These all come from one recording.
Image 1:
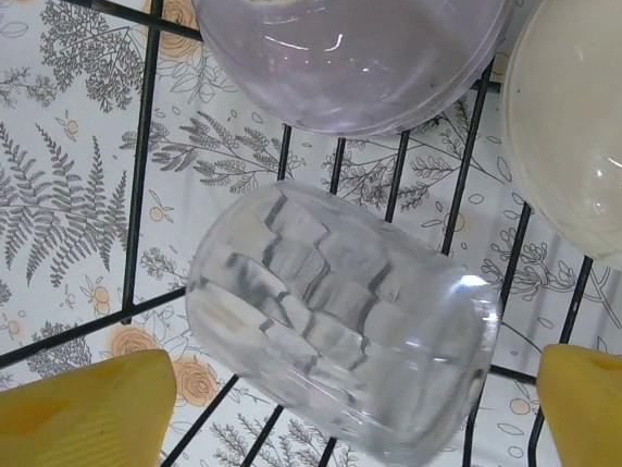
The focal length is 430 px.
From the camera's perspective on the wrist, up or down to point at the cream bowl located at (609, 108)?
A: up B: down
A: up
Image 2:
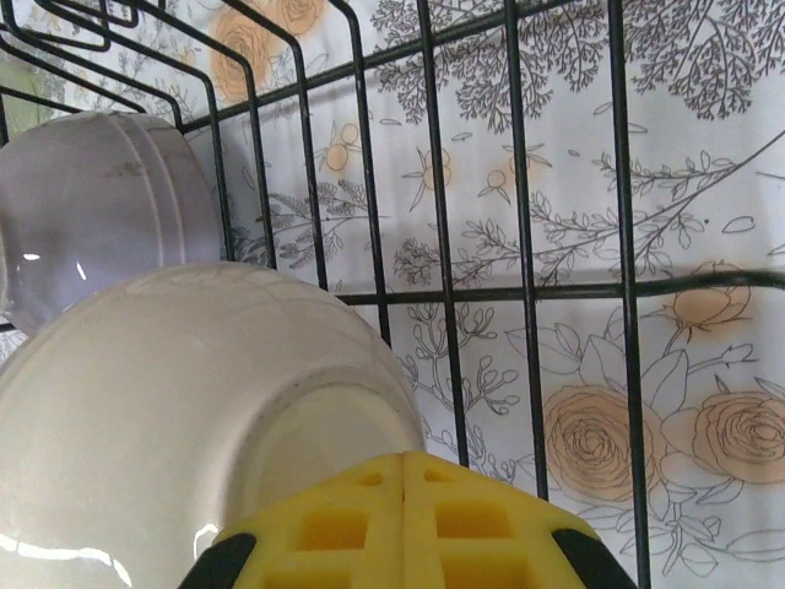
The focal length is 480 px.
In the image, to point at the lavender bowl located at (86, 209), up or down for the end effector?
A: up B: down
A: up
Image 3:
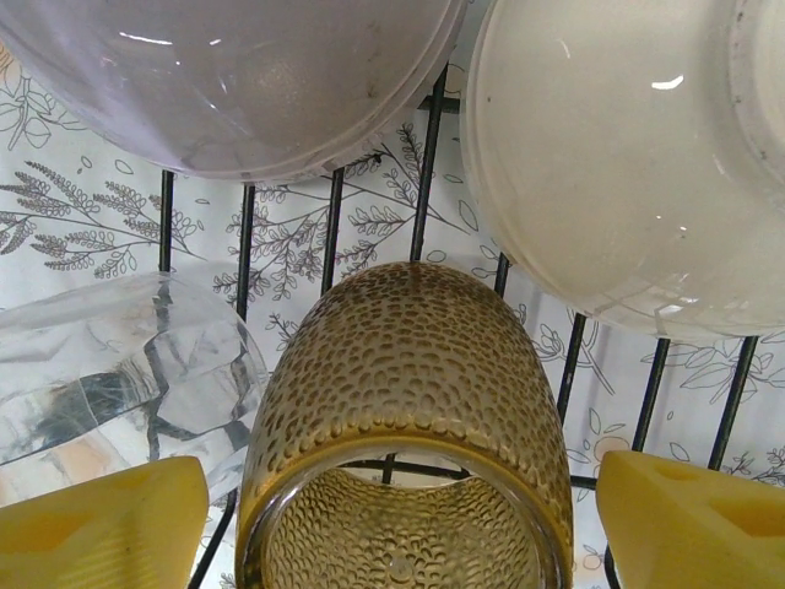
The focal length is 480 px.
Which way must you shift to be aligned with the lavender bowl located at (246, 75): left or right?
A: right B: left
B: left
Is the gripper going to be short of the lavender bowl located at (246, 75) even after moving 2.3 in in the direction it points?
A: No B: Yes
A: No
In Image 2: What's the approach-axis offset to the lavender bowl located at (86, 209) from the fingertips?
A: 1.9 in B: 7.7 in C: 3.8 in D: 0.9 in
C: 3.8 in
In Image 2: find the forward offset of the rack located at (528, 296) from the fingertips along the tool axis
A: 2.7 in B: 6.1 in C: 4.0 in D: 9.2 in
A: 2.7 in
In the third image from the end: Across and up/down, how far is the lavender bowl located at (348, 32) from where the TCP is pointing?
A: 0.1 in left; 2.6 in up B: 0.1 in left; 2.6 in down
A: 0.1 in left; 2.6 in up
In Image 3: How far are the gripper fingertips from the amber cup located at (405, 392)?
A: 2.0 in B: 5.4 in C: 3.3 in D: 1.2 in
D: 1.2 in
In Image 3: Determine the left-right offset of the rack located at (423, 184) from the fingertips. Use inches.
0.3 in right
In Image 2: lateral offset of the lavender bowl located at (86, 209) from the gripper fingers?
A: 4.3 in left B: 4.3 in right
A: 4.3 in left
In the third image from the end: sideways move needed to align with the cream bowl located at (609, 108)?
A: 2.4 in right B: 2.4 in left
A: 2.4 in right
